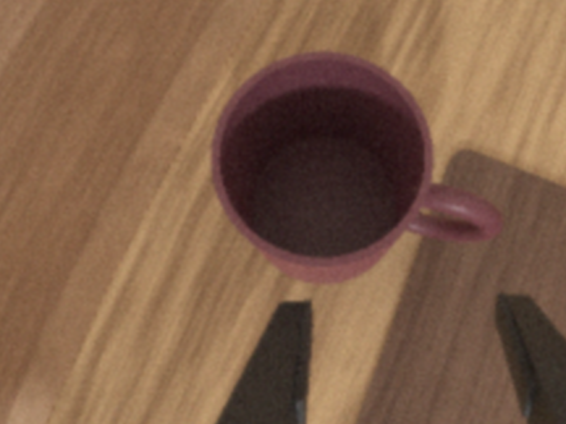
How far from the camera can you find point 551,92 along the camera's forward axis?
308 millimetres

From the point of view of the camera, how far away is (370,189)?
299 mm

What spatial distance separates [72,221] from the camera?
0.856m

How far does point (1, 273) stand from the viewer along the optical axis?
723 millimetres

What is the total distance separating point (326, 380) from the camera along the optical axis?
29.1cm

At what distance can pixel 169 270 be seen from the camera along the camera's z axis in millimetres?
306

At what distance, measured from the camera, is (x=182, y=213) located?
31.0 centimetres
